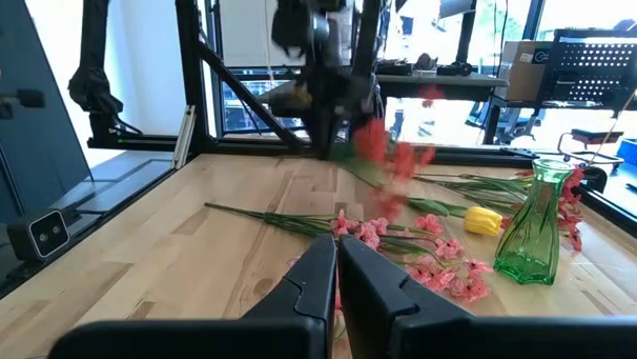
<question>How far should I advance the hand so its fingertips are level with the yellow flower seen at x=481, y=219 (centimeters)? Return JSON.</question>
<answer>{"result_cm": 32}</answer>
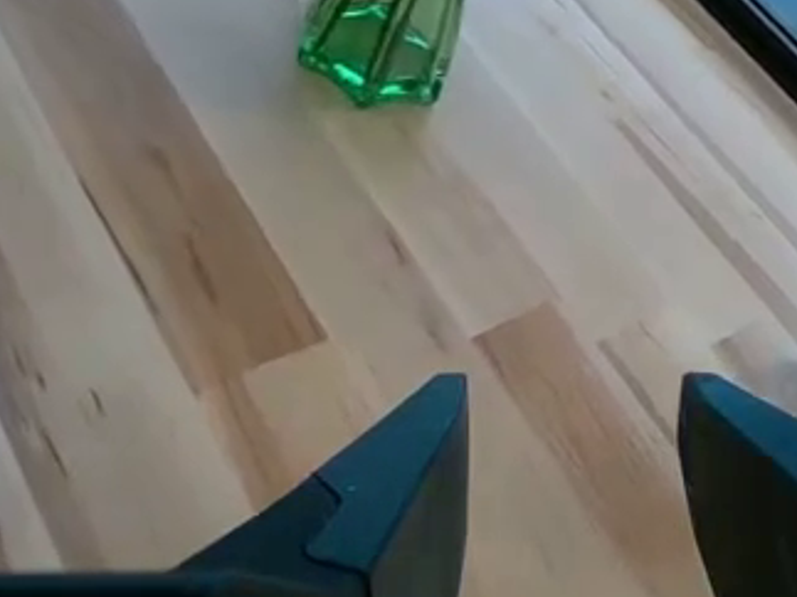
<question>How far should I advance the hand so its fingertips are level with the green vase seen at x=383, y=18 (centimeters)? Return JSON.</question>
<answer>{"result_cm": 22}</answer>
